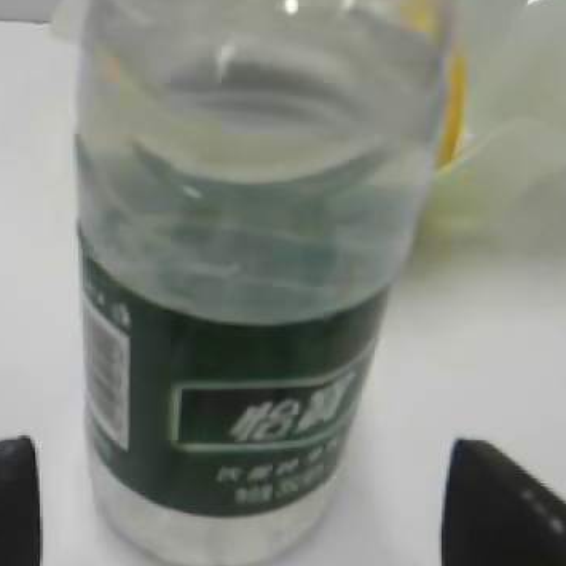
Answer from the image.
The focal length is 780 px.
How far the fingers are from the bottle at (262, 295)? Give it in centimeters. Digits only.
3.4

